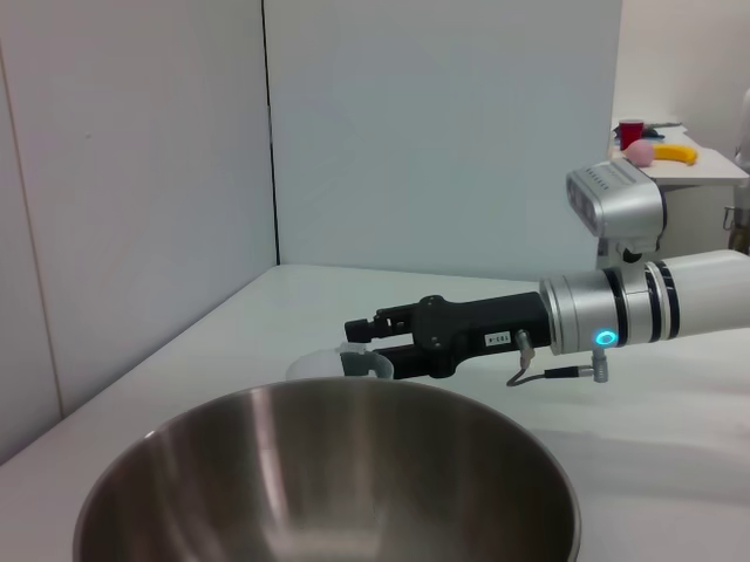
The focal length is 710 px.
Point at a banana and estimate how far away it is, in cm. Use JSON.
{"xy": [681, 152], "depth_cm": 174.9}
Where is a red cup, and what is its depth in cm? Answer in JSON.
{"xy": [631, 128], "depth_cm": 189.7}
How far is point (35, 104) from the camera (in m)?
0.514
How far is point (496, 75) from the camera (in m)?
0.790
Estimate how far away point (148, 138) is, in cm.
64.1
